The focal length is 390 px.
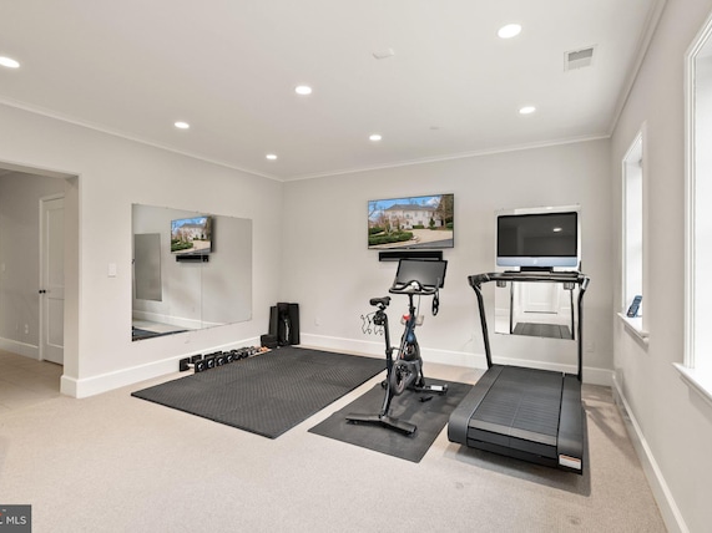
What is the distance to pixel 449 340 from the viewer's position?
5044 millimetres

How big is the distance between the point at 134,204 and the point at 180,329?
159 centimetres

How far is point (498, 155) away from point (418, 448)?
355 centimetres

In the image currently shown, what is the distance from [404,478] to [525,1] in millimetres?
2800

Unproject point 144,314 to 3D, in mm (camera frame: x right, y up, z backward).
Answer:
(-2403, -543, -4368)

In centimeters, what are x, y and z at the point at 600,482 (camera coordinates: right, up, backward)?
(148, -131, -243)

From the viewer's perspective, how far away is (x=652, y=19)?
2.25m

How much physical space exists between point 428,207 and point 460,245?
66 centimetres

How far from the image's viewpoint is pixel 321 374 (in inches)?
178

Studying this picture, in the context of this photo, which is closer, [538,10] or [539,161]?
[538,10]

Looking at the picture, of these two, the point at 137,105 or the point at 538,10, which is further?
the point at 137,105

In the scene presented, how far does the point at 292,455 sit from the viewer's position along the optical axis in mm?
2681

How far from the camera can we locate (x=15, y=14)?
2.12 metres

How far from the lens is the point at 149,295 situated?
444 cm

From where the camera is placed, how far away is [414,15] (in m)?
2.21

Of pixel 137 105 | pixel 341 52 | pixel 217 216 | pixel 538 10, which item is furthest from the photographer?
pixel 217 216

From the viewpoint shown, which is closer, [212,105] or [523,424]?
[523,424]

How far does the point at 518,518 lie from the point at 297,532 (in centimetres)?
114

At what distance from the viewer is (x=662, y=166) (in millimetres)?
2186

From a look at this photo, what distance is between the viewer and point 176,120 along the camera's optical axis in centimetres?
374

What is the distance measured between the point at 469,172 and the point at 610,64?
220 centimetres

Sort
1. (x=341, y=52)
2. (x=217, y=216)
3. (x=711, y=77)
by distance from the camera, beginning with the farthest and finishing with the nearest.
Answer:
1. (x=217, y=216)
2. (x=341, y=52)
3. (x=711, y=77)

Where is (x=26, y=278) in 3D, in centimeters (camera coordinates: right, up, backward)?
(-459, -17, -532)
